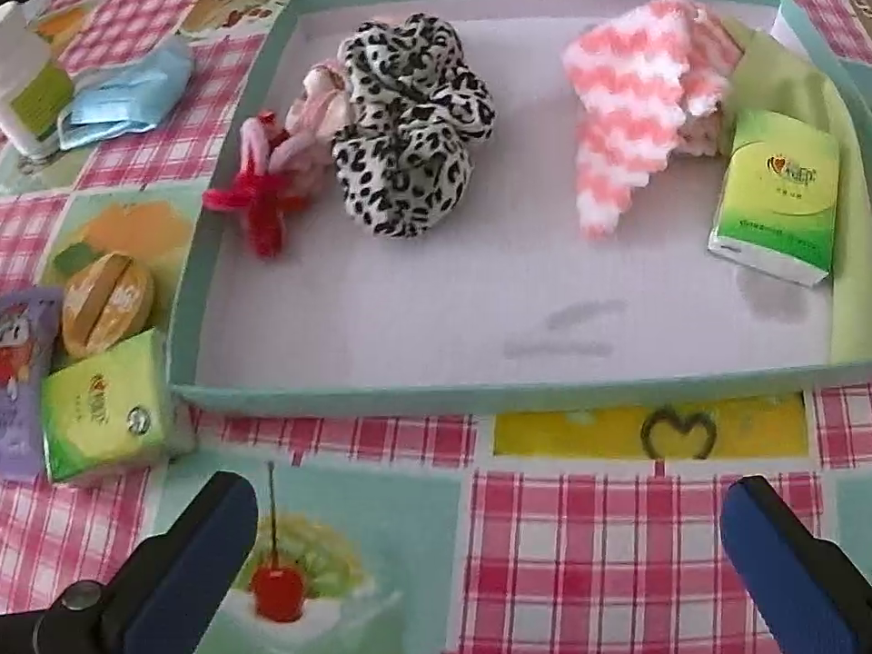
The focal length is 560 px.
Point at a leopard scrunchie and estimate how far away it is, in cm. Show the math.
Location: (416, 128)
Edge pixels: (330, 140), (495, 111)
Size in pixels = √((495 − 330)² + (140 − 111)²) = 168 px
Physical size ≈ 6.6 cm
Depth = focal length × physical size / size in pixels = 560 × 6.6 / 168 = 22.0 cm
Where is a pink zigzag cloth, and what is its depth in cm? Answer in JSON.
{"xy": [643, 101], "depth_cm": 20.1}
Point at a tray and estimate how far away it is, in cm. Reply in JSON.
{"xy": [475, 396], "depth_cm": 17.1}
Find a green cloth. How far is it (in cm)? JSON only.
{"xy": [852, 183], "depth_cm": 18.9}
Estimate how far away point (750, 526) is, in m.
0.090
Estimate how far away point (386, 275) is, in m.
0.210
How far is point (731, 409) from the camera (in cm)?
18.1
